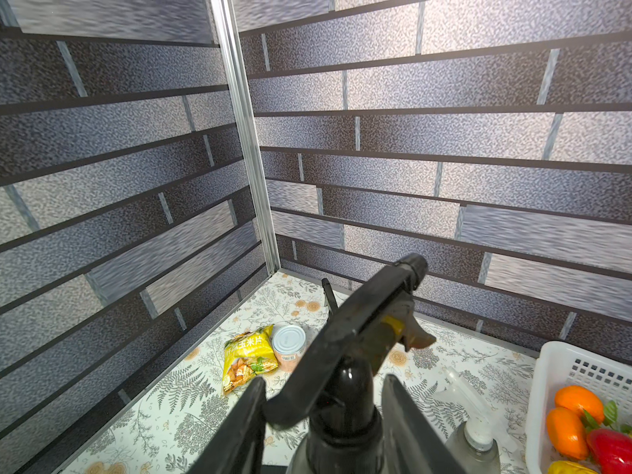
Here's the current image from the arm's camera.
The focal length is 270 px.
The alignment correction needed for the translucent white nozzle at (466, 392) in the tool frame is 6.9in right and 8.5in down.
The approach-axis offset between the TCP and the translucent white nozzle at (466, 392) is 6.0in.
